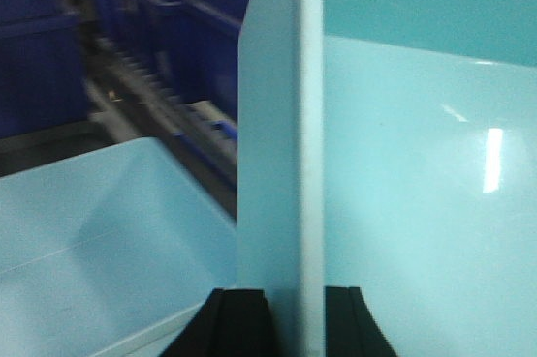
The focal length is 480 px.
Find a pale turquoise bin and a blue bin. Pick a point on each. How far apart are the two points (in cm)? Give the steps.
Pale turquoise bin: at (105, 245), depth ≈ 52.3 cm
Blue bin: at (31, 74), depth ≈ 69.0 cm
Gap across the image ≈ 27.8 cm
Depth gap = 69.0 - 52.3 = 16.7 cm
Distance = sqrt(gap across the image^2 + depth gap^2) = sqrt(27.8^2 + 16.7^2) = 32.4 cm
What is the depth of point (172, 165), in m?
0.48
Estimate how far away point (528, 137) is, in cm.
22.0
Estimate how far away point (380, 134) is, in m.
0.20
